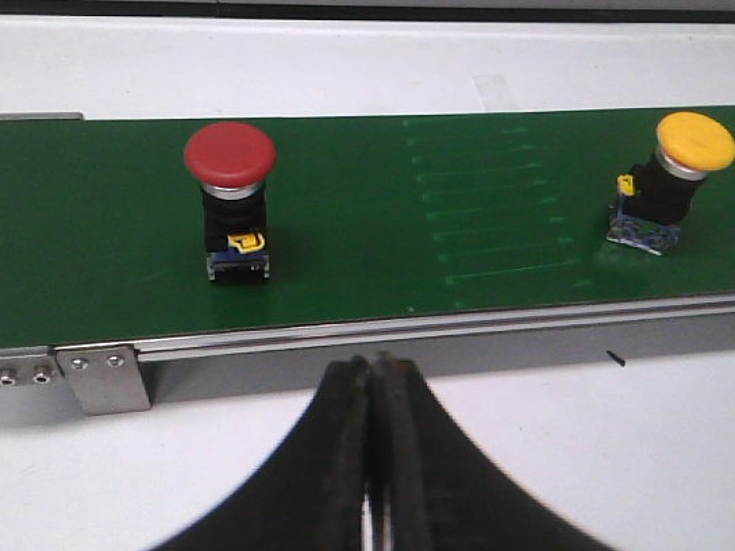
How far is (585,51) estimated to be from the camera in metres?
0.599

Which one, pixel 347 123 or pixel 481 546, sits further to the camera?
pixel 347 123

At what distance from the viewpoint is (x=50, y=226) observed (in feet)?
1.117

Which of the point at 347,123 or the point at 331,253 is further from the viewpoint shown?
the point at 347,123

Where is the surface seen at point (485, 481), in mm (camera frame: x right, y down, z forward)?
(14, 24, 79)

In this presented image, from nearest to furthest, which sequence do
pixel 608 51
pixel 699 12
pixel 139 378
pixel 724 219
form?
pixel 139 378, pixel 724 219, pixel 608 51, pixel 699 12

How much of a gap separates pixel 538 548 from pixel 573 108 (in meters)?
0.538

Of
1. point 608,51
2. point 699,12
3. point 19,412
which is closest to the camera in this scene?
point 19,412

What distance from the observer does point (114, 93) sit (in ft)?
1.641

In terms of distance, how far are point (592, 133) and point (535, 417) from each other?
0.186 meters

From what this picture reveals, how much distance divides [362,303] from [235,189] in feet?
0.292

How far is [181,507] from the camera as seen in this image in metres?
0.337

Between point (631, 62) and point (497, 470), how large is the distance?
60.2cm

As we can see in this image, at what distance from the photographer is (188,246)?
34.2cm

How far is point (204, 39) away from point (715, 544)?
1.650 feet

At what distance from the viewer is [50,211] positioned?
346 millimetres

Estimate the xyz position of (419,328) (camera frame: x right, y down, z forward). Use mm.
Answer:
(27, 28, 343)

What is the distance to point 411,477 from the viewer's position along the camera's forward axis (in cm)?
8.1

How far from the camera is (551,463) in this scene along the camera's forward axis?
372 mm

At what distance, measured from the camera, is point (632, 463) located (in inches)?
14.85

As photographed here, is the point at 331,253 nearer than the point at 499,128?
Yes

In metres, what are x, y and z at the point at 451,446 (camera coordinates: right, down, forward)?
(0.011, 0.022, 0.087)

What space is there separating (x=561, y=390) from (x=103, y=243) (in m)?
0.270
